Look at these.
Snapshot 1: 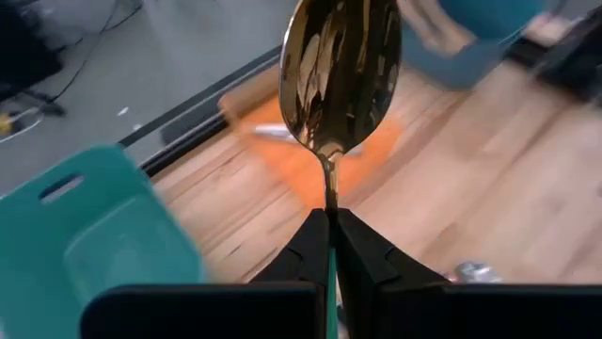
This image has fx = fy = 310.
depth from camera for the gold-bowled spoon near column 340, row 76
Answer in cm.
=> ~9.7 centimeters
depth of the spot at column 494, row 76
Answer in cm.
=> ~59.9 centimeters
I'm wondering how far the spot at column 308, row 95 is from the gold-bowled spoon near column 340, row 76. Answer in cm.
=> ~1.2 centimeters
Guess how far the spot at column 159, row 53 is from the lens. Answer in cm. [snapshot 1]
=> ~203.6 centimeters
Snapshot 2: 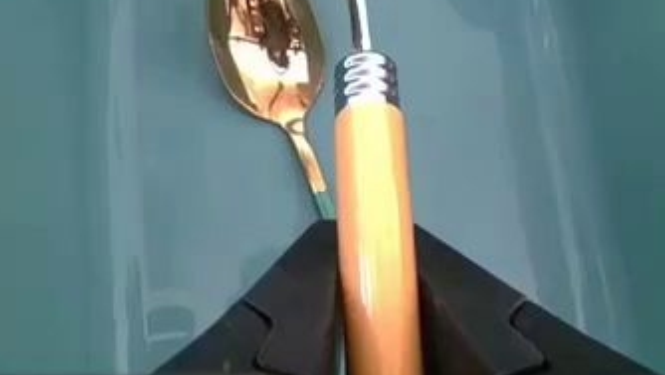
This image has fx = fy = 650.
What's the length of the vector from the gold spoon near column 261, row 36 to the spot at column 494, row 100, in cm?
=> ~7.7 centimeters
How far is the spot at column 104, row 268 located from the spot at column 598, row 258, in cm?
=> ~14.7 centimeters
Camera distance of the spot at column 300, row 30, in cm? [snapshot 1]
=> ~9.0 centimeters
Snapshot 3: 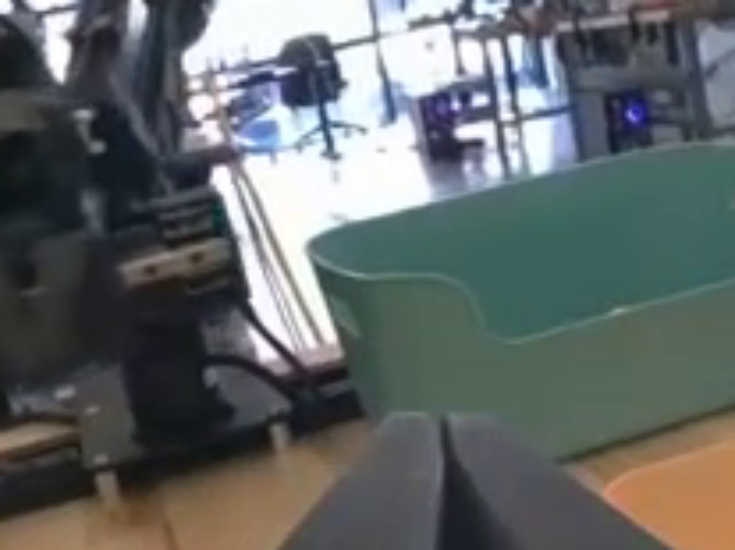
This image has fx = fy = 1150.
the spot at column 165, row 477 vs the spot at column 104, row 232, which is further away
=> the spot at column 165, row 477
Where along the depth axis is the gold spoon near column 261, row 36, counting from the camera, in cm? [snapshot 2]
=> ~19.1 centimeters
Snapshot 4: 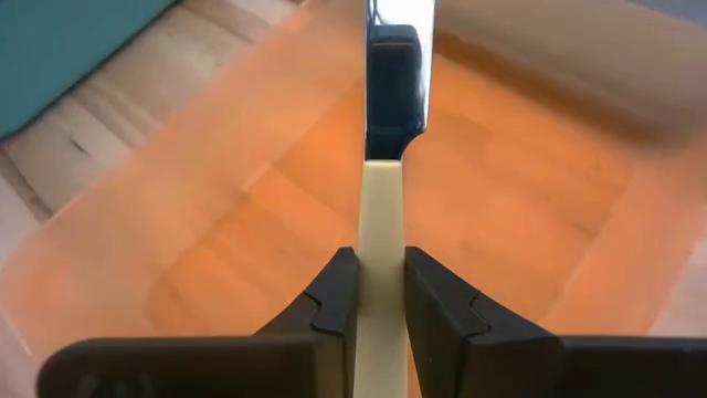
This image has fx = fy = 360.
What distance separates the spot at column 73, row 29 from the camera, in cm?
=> ~24.3 centimeters
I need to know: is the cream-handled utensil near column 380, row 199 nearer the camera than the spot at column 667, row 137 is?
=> yep
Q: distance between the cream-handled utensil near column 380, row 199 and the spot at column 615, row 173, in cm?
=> ~16.5 centimeters
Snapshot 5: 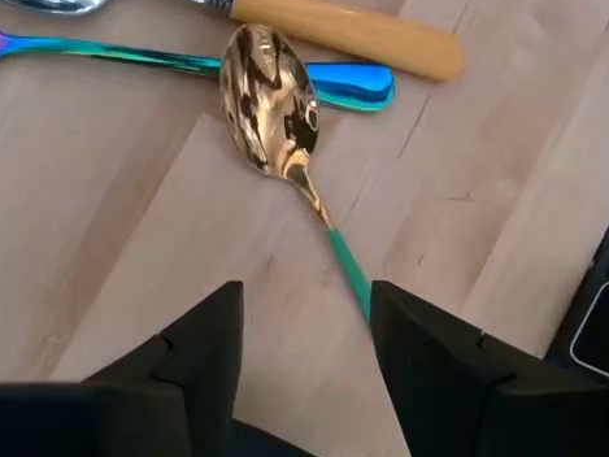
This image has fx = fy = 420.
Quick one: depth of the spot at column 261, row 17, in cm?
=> ~14.7 centimeters
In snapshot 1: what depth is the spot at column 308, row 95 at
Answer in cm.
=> ~9.7 centimeters
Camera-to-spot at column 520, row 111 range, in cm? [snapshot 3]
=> ~534.0 centimeters
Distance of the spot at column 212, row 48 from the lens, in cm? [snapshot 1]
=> ~203.2 centimeters
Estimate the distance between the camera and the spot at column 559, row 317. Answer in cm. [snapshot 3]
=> ~75.5 centimeters
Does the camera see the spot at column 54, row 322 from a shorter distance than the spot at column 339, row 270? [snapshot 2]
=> nope
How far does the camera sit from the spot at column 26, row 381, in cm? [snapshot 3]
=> ~45.6 centimeters
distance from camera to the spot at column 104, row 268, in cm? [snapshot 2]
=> ~18.3 centimeters
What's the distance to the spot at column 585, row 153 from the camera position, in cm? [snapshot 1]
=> ~49.8 centimeters
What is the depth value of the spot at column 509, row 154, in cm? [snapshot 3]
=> ~528.1 centimeters
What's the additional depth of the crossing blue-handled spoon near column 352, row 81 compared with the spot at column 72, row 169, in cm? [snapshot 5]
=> ~2.9 centimeters
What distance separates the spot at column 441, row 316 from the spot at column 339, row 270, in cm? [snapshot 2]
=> ~1.6 centimeters
